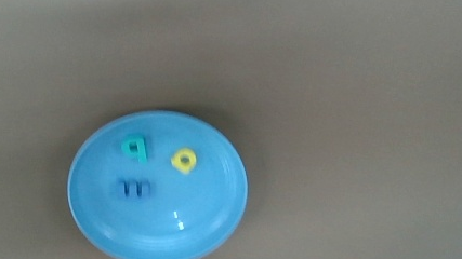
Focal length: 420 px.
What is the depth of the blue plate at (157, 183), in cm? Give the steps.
True span: about 19.6 cm
Edges: (68, 188), (247, 188)
Apparent span = 247 - 68 = 179 px
Distance = focal length * true span / apparent span = 420 * 19.6 / 179 = 46.0 cm
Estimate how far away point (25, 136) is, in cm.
45.2
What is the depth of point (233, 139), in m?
0.47
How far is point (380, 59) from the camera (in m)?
0.45
